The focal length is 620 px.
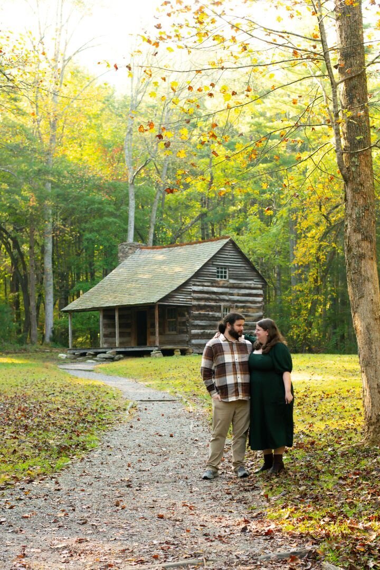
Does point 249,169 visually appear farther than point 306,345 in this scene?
No

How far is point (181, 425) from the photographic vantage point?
42.9 ft

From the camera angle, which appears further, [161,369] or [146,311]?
[146,311]

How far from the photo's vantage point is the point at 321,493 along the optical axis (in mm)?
7238

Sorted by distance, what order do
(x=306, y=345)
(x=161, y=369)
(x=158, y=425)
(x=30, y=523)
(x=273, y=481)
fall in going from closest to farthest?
(x=30, y=523)
(x=273, y=481)
(x=158, y=425)
(x=161, y=369)
(x=306, y=345)

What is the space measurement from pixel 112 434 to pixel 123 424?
3.46 feet

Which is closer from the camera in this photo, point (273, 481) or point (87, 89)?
point (273, 481)

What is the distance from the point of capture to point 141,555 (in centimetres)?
568

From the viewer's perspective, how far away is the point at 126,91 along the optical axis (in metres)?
60.3

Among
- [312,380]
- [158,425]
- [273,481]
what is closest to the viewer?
[273,481]

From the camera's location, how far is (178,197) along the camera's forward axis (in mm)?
49438

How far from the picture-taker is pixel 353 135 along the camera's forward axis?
9.05m

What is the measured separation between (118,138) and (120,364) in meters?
26.4

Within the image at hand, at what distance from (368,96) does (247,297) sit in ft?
85.9

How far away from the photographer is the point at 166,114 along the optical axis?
44750mm

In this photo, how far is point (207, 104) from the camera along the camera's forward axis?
51.8 meters

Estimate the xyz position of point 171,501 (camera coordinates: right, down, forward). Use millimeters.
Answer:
(-223, 2653, 7547)

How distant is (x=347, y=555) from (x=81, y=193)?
4110cm

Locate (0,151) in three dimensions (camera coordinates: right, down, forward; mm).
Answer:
(-11026, -7775, 35812)

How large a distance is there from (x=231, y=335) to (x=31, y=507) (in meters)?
3.36

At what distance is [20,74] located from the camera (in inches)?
611

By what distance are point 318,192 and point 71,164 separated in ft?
74.3

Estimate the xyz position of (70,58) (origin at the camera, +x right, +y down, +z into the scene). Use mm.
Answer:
(-8062, -15288, 41562)
